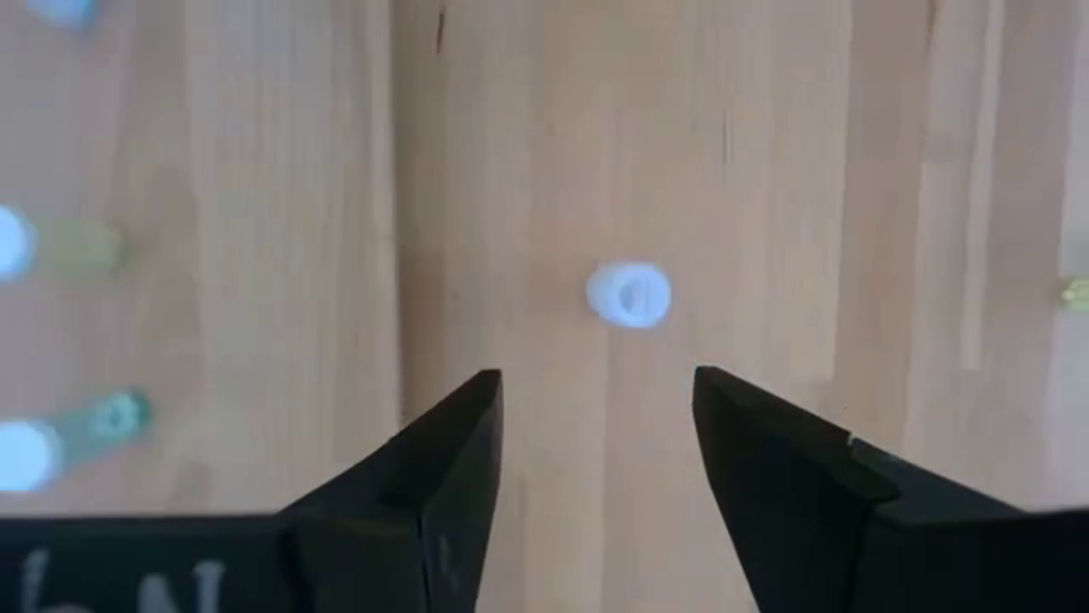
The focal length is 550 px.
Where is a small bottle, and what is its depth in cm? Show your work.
Pixel: (630, 292)
Edges: (629, 263), (629, 327)
Apparent size = 327 − 263 = 64 px
Physical size ≈ 3.1 cm
Depth = focal length × physical size / apparent size = 550 × 3.1 / 64 = 26.6 cm
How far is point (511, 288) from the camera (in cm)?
31.8
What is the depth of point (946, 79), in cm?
32.8
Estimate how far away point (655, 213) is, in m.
0.321
